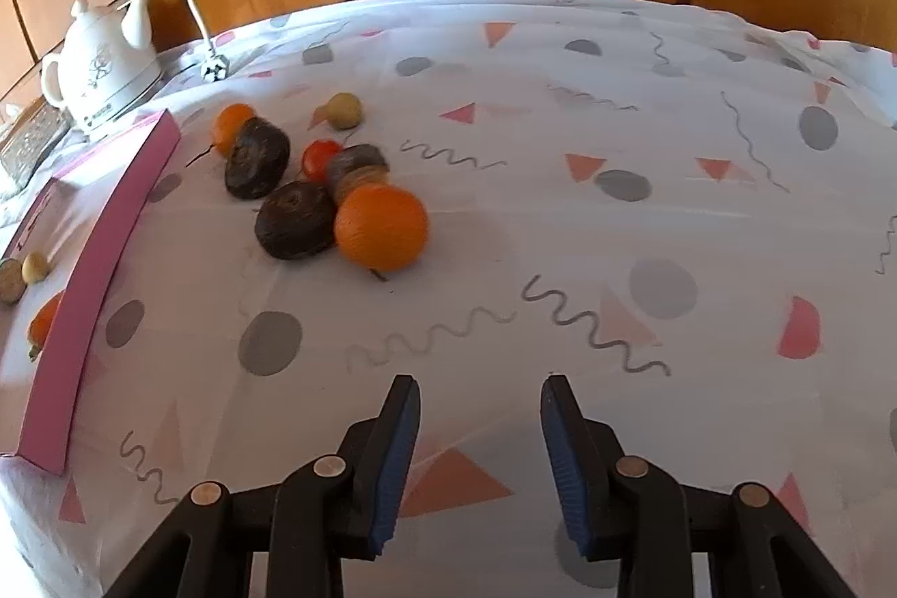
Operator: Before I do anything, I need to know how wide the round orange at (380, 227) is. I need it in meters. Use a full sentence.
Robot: To grasp the round orange at (380, 227), the gripper must open about 0.039 m.
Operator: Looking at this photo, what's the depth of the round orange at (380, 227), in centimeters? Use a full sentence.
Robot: From the viewpoint of this photo, the round orange at (380, 227) is 16.4 cm away.
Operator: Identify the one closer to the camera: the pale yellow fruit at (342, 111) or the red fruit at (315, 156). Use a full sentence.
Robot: Comparing the pale yellow fruit at (342, 111) with the red fruit at (315, 156), the nearer to the camera is the red fruit.
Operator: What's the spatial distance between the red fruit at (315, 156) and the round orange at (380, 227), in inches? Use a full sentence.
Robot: The estimated distance from the round orange at (380, 227) to the red fruit at (315, 156) is 3.2 in.
